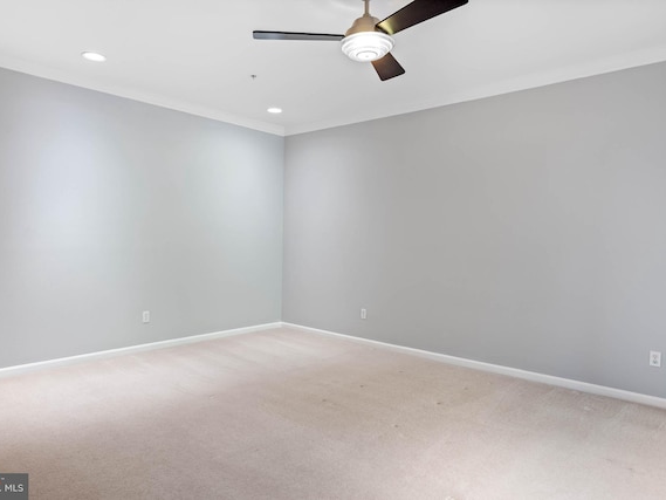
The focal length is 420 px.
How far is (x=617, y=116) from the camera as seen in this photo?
344cm

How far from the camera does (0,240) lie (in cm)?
350

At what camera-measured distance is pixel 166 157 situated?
459cm

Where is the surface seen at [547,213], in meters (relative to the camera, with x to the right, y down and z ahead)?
(1.87, -0.32, 3.77)

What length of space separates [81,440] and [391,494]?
6.02 feet

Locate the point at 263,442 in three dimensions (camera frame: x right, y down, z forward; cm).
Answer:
(-42, 116, 256)

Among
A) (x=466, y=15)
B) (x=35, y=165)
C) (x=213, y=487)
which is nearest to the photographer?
(x=213, y=487)

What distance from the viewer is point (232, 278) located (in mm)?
5273

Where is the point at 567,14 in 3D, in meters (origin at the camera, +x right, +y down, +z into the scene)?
(1.50, -1.51, 2.77)

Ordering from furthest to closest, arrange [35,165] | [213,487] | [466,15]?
[35,165] → [466,15] → [213,487]

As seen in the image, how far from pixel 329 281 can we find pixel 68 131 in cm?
320

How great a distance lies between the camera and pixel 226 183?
17.0 feet

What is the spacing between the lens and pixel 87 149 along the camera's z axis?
3.99m

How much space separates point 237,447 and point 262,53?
2.85 m

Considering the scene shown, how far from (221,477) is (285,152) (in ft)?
14.6

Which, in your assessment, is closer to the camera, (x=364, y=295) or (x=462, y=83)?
(x=462, y=83)

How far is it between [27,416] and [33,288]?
1321 millimetres

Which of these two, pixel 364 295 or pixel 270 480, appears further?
pixel 364 295

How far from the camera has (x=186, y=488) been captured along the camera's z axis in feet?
6.76

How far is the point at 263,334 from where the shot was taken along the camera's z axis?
539 centimetres

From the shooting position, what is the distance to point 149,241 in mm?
4484

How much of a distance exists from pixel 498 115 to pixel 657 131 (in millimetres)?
1236
